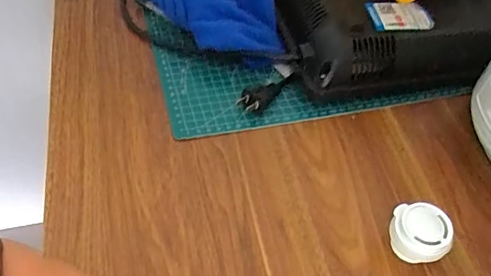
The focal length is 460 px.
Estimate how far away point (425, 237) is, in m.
0.351
